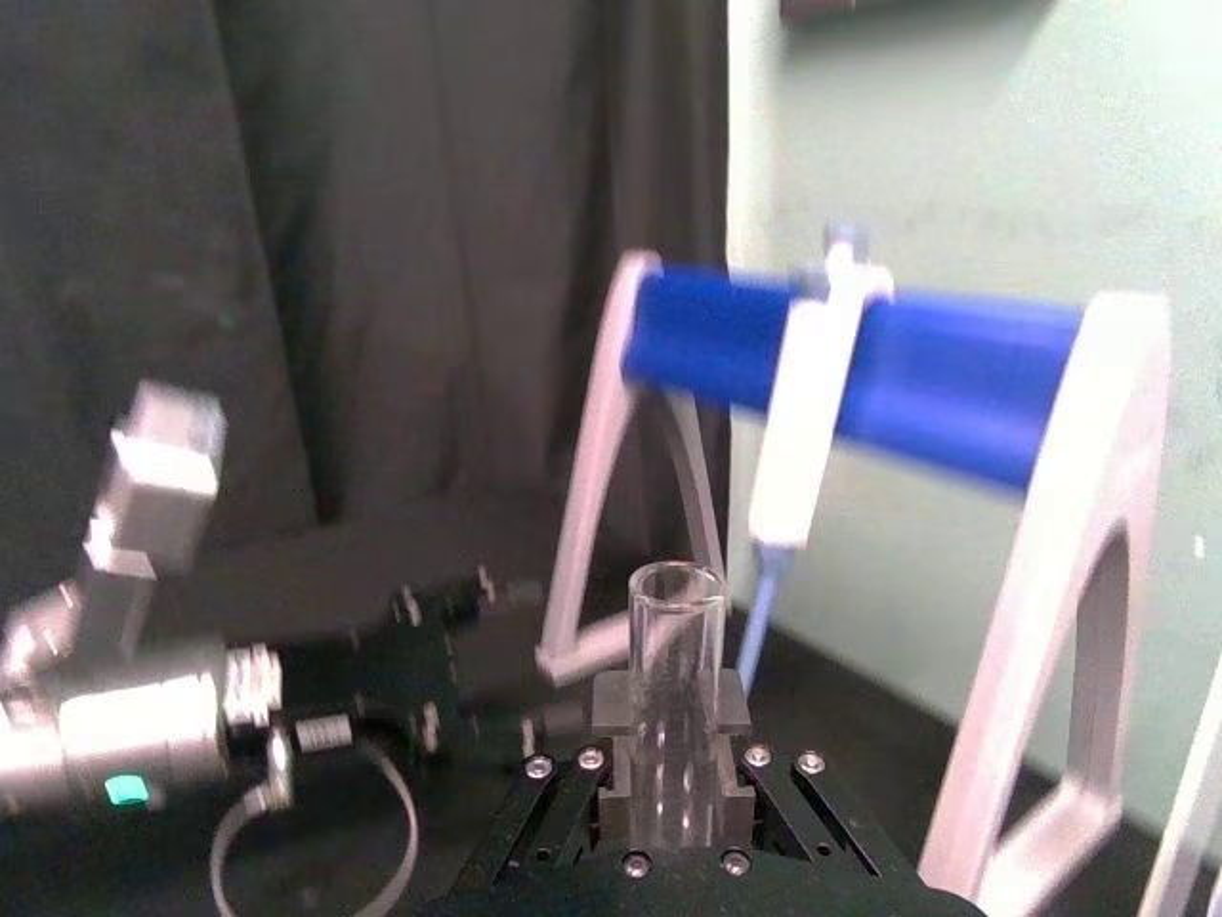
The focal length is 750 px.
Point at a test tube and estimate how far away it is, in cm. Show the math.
Position in the image: (690, 658)
Opposite edges: (632, 705), (716, 705)
Size in pixels = 716 - 632 = 84 px
Physical size ≈ 1.6 cm
Distance = focal length * physical size / size in pixels = 750 * 1.6 / 84 = 14.3 cm
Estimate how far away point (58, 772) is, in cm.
28.0
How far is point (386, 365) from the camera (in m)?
0.75
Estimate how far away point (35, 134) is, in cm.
54.2
